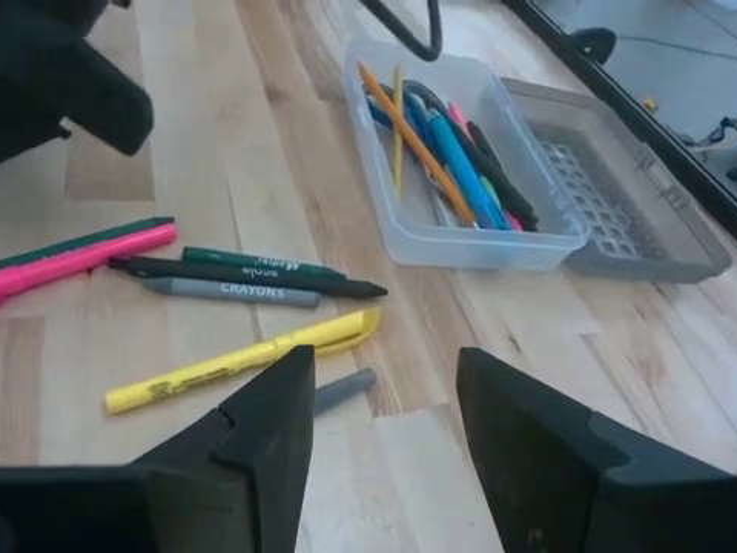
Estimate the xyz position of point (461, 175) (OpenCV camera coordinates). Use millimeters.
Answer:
(63, -69, 347)

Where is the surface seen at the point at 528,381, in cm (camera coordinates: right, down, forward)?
(2.8, 1.8, 8.8)

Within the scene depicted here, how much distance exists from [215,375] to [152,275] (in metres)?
0.063

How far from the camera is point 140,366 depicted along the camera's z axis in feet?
0.706

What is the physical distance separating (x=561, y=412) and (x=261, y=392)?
0.151ft

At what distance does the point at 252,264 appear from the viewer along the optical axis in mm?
263

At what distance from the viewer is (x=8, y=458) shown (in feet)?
0.579

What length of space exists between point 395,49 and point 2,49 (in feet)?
0.992

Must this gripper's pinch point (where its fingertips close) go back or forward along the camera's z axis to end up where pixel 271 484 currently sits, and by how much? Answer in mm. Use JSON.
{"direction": "back", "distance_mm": 43}

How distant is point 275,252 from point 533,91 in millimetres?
319

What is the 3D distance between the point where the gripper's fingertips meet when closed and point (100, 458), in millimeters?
143

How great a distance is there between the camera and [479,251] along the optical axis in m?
0.296

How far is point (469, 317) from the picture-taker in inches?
11.76

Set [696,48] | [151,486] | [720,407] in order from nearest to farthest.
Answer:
1. [151,486]
2. [720,407]
3. [696,48]

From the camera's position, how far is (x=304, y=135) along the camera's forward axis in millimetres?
361

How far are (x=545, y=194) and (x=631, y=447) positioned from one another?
1.030 feet

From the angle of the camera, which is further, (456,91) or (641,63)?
(641,63)

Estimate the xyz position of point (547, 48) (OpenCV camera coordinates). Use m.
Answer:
(0.226, -0.289, 0.644)

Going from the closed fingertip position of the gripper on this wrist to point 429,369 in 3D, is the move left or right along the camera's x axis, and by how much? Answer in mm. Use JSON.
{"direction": "right", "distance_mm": 27}

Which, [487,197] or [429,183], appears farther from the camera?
[429,183]

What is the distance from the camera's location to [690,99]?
3012 mm

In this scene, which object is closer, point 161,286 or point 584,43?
point 161,286

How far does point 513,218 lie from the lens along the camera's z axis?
35.2 cm

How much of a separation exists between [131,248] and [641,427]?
0.293m

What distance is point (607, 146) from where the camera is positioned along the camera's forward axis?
1.556 feet

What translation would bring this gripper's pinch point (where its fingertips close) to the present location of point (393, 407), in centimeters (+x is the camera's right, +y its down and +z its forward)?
(0.7, 4.4, 13.4)

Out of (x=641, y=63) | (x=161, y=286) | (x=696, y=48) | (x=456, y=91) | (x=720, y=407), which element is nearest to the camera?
(x=161, y=286)
